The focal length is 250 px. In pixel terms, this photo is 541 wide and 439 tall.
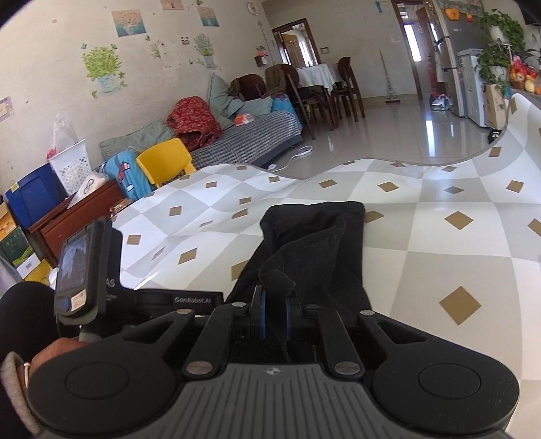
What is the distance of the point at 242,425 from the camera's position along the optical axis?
0.127ft

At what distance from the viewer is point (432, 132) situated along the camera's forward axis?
72.95 inches

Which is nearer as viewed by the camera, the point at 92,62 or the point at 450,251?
the point at 450,251

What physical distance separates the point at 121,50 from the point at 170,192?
1576mm

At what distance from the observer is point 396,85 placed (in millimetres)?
3600

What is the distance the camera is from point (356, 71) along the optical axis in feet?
12.240

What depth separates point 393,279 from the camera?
1.030 ft

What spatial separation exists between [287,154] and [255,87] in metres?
0.896

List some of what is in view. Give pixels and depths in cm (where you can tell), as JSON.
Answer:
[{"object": "yellow chair", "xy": [165, 160], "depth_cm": 108.0}, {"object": "grey sleeve", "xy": [11, 375]}]

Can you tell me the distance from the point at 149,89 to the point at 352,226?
2.030 m

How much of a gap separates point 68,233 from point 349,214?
3.373 feet

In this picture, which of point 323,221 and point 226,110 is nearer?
point 323,221

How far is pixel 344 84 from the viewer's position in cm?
266.6

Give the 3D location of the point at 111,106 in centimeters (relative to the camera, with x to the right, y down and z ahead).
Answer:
(-115.5, -92.6, 137.1)

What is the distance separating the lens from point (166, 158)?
3.549ft

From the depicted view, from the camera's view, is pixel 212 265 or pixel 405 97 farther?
pixel 405 97

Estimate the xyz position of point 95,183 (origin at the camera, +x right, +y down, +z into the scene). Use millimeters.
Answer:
(-802, -230, 924)

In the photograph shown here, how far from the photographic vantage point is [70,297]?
6.22 inches
